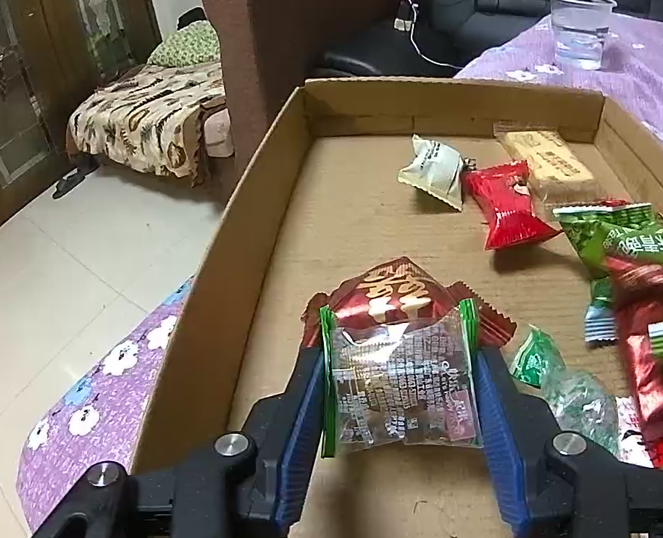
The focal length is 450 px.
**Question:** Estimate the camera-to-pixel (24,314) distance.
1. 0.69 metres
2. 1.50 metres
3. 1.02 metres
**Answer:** 2. 1.50 metres

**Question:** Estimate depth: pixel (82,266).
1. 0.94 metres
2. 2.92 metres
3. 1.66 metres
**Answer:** 3. 1.66 metres

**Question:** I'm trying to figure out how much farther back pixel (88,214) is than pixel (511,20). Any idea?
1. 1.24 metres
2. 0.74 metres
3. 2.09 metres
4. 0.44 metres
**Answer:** 2. 0.74 metres

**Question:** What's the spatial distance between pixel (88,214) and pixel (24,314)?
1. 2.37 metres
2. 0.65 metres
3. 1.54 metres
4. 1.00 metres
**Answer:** 2. 0.65 metres

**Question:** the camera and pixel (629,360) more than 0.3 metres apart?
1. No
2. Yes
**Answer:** 1. No

